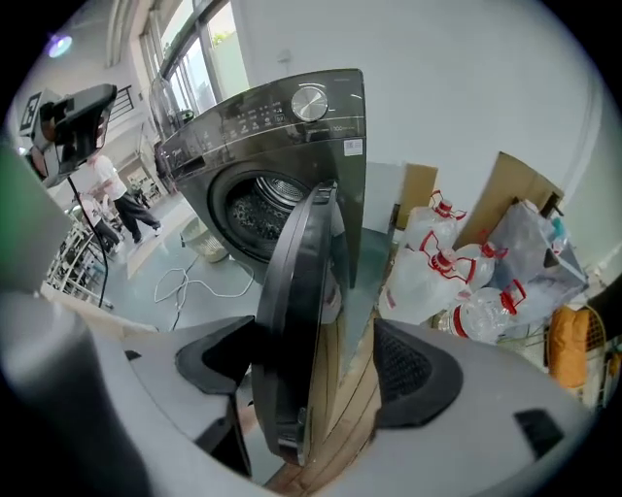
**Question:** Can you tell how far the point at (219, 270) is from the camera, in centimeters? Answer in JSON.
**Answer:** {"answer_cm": 103.3}

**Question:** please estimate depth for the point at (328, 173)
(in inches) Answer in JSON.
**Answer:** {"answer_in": 12.8}

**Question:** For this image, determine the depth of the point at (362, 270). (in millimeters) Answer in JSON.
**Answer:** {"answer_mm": 880}

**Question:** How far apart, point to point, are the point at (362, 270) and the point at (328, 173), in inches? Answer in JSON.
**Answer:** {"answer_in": 27.4}

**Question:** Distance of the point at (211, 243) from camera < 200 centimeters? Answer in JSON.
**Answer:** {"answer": true}

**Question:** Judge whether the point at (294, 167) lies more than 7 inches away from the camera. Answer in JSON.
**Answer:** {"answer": true}

